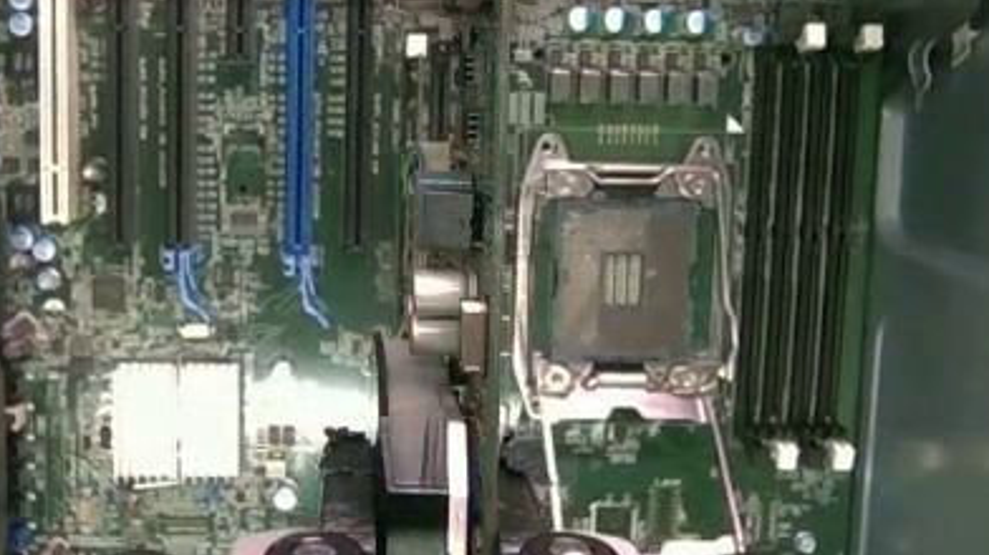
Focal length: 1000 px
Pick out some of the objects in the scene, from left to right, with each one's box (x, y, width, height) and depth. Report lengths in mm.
black RAM slot: [734, 48, 46, 393]; 352 mm
black RAM slot: [752, 53, 35, 381]; 353 mm
black PCIe slot: [785, 56, 55, 378]; 358 mm
black PCIe slot: [815, 53, 48, 383]; 346 mm

